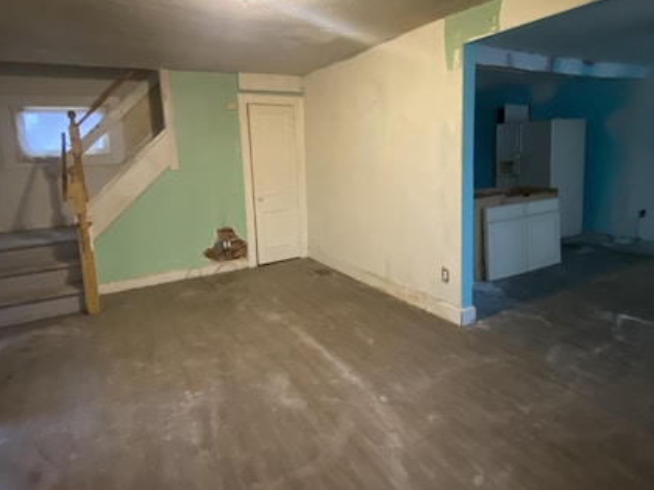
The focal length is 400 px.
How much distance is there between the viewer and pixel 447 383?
2528 millimetres

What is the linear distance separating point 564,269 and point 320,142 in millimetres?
3135

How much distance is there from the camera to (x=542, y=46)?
3.96 metres

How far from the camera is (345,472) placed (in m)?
1.91

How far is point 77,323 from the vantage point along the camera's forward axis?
3647mm

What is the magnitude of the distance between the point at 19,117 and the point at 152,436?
430cm

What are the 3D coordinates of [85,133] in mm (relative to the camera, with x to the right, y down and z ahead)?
(-2940, -1380, 4813)

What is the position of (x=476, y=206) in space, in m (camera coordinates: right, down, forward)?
(1.57, -0.42, 4.15)

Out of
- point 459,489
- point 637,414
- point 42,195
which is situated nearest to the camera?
point 459,489

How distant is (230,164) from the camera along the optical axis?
4781 millimetres

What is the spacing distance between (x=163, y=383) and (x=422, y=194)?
2.41 meters

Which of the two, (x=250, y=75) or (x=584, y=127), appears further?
(x=584, y=127)

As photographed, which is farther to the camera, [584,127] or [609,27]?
[584,127]

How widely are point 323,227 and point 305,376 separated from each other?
2581mm

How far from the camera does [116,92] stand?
485cm

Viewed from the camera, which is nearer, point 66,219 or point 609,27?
point 609,27

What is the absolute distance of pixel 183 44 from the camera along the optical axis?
327 centimetres

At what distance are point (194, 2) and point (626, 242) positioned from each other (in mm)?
6012

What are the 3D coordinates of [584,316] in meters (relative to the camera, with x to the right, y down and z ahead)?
(2.10, 0.56, 3.30)

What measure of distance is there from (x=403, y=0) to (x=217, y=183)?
10.0 feet

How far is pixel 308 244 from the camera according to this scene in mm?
5454

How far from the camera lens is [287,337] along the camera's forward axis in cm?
321

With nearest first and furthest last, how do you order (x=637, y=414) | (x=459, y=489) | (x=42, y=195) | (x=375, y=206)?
(x=459, y=489), (x=637, y=414), (x=375, y=206), (x=42, y=195)
